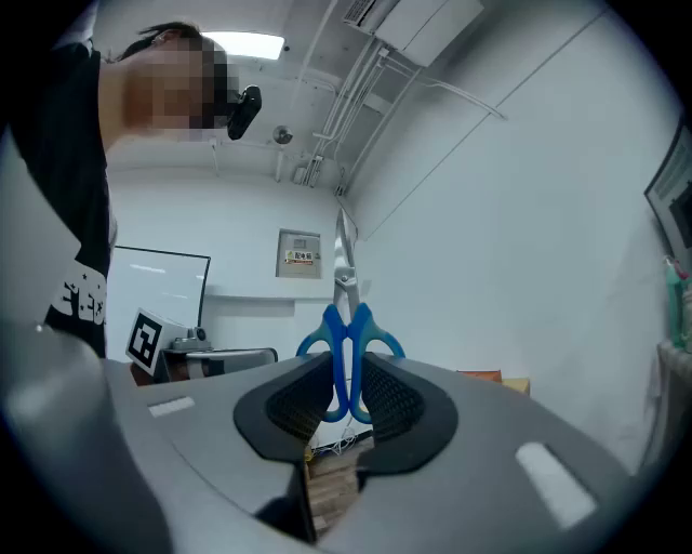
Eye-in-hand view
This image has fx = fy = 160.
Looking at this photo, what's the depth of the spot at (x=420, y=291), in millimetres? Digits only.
1124
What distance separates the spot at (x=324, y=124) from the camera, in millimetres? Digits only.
1365
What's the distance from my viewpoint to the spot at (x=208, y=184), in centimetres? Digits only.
145.4
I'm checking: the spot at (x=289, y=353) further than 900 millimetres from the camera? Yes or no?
yes
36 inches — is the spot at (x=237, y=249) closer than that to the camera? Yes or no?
no
